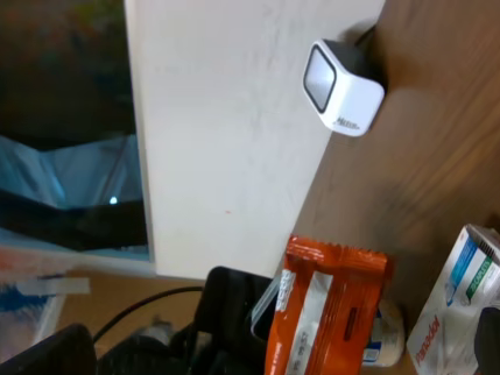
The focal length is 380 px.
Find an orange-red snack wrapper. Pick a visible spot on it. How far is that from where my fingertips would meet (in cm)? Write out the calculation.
Where the fingertips would meet: pixel (275, 346), depth ≈ 9.5 cm
Orange-red snack wrapper: pixel (335, 275), depth ≈ 17.4 cm
Ahead = object depth - fingertip depth = 17.4 - 9.5 = 7.9 cm
Right of the fingertips ≈ 2.7 cm
Down from the fingertips ≈ -0.4 cm
Distance = √(ahead² + right² + down²) = √(7.9² + 2.7² + (-0.4)²) = 8.4 cm
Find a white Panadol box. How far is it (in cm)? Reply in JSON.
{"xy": [485, 278], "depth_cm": 23.2}
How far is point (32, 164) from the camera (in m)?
0.840
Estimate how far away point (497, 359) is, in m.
0.086
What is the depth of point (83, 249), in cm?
111.9
